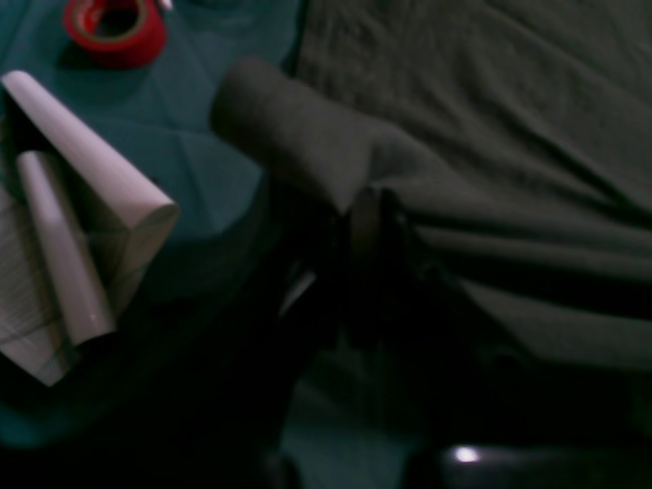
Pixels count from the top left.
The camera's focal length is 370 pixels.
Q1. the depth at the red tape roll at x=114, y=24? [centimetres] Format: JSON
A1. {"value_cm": 22.1}

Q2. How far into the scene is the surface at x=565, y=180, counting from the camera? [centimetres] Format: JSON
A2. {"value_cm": 19.8}

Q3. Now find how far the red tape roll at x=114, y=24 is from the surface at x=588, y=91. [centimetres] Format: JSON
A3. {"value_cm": 28.3}

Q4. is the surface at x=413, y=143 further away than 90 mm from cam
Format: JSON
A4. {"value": true}

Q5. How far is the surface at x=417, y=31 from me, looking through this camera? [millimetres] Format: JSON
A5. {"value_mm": 222}

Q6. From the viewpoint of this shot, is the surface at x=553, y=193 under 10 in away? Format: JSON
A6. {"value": true}

